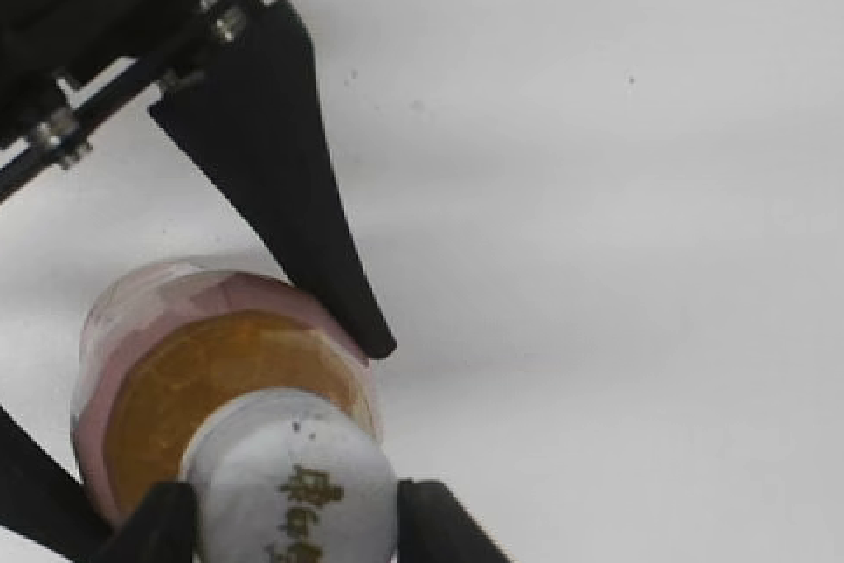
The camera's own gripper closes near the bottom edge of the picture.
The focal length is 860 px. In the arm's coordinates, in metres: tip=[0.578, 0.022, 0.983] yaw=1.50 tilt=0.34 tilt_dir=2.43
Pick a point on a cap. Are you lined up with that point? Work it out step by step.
Cap: pixel (294, 528)
Spot straight below the gripper: (298, 548)
Error right in the picture ≈ -0.002 m
Error up in the picture ≈ 0.005 m
Picture right, in the arm's axes = (cos(yaw), sin(yaw)) = (cos(1.50), sin(1.50)) = (0.071, 0.997)
Picture up, in the arm's axes = (-sin(yaw), cos(yaw)) = (-0.997, 0.071)
Move = error right × picture right + error up × picture up = -0.002 × (0.071, 0.997) + 0.005 × (-0.997, 0.071) = (-0.005, -0.002) m
Goal = tip + move = (0.578, 0.022) + (-0.005, -0.002) = (0.573, 0.020) m
Distance to move = √((-0.005)² + (-0.002)²) = 0.005 m
Lined up (within 0.02 m)? 0.005 < 0.02, so yes
